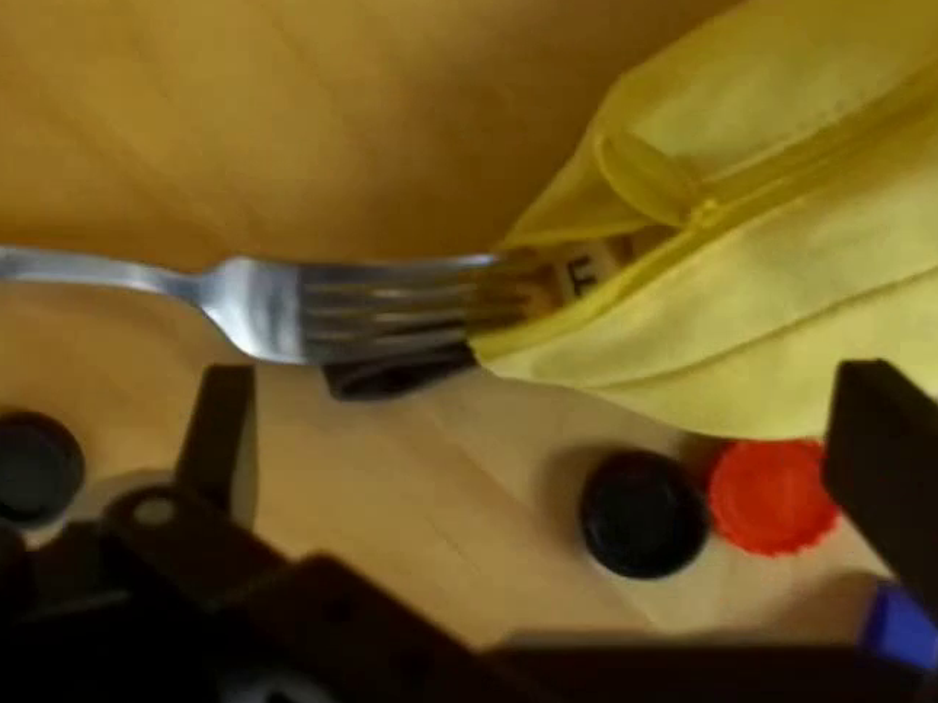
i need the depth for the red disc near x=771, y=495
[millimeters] 256 mm
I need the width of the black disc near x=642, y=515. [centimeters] 3.1 cm
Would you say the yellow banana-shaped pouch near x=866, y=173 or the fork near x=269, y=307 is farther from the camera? The fork
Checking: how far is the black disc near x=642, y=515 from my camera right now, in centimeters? 26.1 cm
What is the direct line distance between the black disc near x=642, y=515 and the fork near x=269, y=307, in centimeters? 10.4 cm
